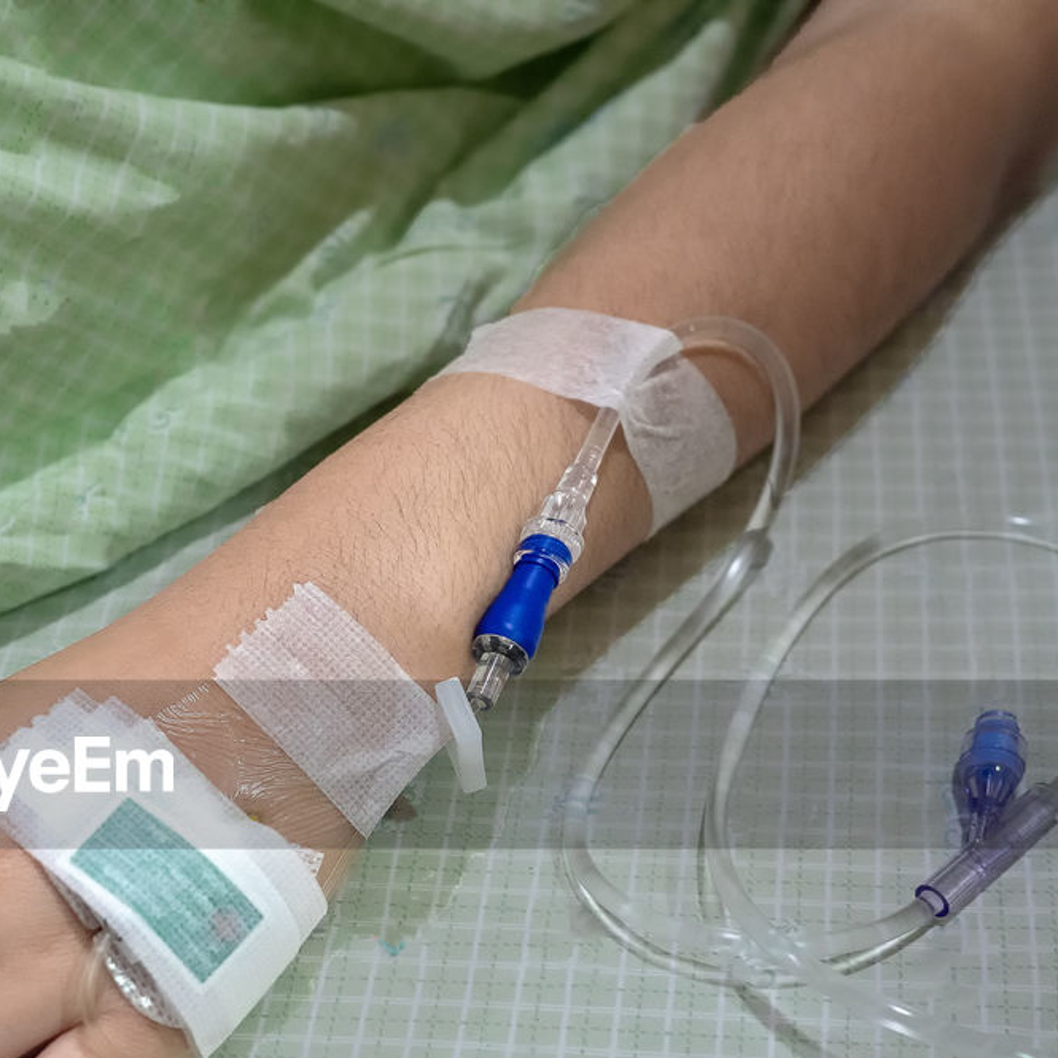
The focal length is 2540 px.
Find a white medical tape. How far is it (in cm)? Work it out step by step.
Location: (161, 866)
Edge pixels: (27, 724), (276, 980)
Apparent size = √((276 − 27)² + (980 − 724)²) = 357 px
Real size ≈ 6.2 cm
Distance from the camera = focal length × real size ÷ apparent size = 2540 × 6.2 ÷ 357 = 44.1 cm
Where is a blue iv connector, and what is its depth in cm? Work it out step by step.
Location: (988, 815)
Edge pixels: (942, 921), (1012, 713)
Apparent size = √((1012 − 942)² + (921 − 713)²) = 219 px
Real size ≈ 4.1 cm
Distance from the camera = focal length × real size ÷ apparent size = 2540 × 4.1 ÷ 219 = 47.6 cm
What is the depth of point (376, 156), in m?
0.550
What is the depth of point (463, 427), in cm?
49.7
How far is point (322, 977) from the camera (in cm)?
46.4
